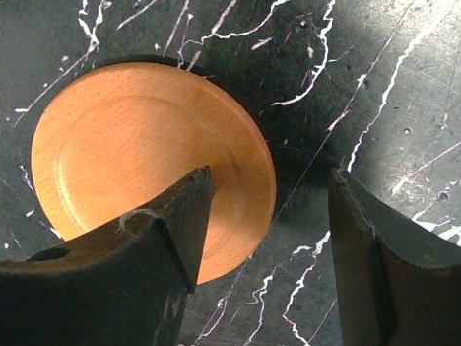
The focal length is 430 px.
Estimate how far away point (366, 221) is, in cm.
9.4
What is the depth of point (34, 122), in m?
0.157
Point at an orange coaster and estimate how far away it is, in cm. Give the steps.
Location: (142, 122)
Opposite edges: (37, 125), (274, 204)
Span in the image = √((274 − 37)² + (204 − 125)²) = 250 px
Physical span ≈ 8.8 cm
Distance from the camera = focal length × physical span / span in the image = 430 × 8.8 / 250 = 15.1 cm
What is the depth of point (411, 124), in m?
0.147
